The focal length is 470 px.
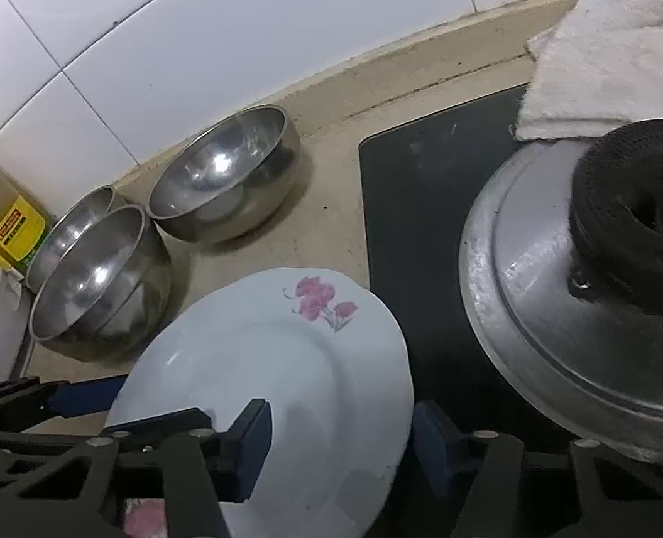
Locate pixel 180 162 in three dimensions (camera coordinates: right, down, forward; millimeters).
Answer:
(-118, -84, 345)

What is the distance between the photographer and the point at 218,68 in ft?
1.170

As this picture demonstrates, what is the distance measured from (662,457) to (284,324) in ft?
0.530

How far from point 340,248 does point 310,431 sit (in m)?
0.127

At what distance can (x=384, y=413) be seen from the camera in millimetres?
154

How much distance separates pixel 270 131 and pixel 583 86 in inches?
8.31

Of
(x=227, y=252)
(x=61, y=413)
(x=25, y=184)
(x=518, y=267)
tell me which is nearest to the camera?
(x=518, y=267)

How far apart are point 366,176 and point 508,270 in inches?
5.30

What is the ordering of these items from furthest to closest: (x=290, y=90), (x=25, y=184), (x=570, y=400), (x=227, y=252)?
(x=25, y=184), (x=290, y=90), (x=227, y=252), (x=570, y=400)

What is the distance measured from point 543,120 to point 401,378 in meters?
0.174

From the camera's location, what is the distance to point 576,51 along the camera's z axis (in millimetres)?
245

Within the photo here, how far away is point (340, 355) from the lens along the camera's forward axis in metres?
0.180

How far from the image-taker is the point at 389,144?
0.309 metres

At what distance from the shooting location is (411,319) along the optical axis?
0.670ft

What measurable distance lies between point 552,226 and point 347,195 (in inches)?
5.75

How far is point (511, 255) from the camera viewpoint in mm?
193

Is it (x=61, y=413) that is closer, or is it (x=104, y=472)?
(x=104, y=472)

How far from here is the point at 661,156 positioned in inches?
6.38

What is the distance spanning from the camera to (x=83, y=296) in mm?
310

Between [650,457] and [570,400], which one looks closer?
[650,457]

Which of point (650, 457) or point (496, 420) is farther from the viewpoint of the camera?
point (496, 420)

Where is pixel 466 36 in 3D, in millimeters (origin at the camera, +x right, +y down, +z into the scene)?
(105, -185, 325)

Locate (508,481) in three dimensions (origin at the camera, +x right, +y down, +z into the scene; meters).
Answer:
(0.031, 0.036, 0.071)
